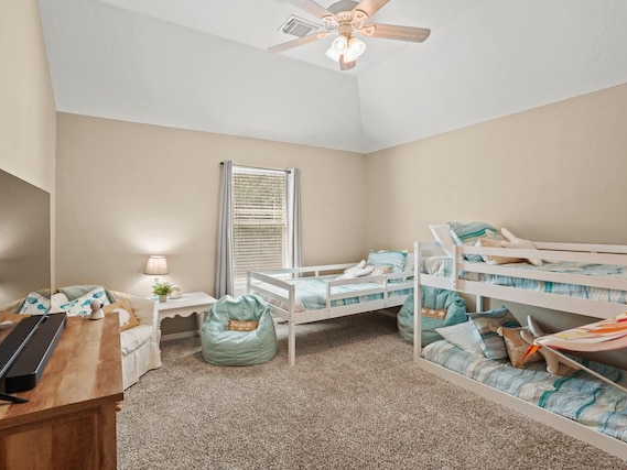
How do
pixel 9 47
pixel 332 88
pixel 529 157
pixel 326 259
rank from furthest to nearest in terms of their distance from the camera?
pixel 326 259
pixel 332 88
pixel 529 157
pixel 9 47

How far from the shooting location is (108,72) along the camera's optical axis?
320 cm

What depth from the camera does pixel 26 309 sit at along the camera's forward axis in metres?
1.40

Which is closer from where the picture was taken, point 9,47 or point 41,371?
point 41,371

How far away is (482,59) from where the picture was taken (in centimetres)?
320

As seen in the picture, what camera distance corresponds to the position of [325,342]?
3792mm

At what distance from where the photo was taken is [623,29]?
8.37 feet

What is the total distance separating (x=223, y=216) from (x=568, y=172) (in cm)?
349

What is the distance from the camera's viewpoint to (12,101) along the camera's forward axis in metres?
1.71

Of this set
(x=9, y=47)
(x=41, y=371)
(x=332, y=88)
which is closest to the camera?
(x=41, y=371)

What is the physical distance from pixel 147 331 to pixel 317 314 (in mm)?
1532

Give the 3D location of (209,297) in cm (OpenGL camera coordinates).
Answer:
(-113, -68, -376)

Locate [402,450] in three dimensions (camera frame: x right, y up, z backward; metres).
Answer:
(0.51, -1.23, -1.98)

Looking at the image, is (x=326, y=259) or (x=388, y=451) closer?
(x=388, y=451)

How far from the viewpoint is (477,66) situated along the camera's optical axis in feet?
10.8

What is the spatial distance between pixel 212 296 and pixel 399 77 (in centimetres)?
326

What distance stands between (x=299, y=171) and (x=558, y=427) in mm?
3620

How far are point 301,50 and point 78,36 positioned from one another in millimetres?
1955

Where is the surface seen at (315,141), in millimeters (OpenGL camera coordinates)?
(27, 1296, -4818)

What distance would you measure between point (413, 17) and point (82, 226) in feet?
11.9

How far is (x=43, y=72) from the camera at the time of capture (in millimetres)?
2671

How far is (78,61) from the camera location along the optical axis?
3051 millimetres

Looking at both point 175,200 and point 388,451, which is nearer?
point 388,451
